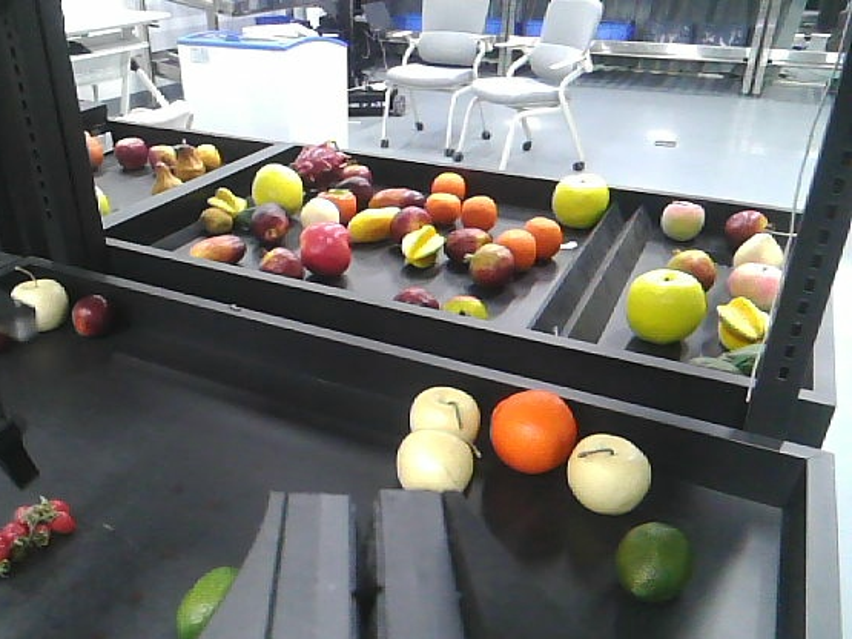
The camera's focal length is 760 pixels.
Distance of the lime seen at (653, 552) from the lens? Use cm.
Around 67.7 centimeters.
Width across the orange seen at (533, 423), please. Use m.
Around 0.092 meters.
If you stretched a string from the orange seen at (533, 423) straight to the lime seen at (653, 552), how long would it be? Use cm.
Around 18.6 centimeters.
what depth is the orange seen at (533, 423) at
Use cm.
Around 81.5 centimeters.
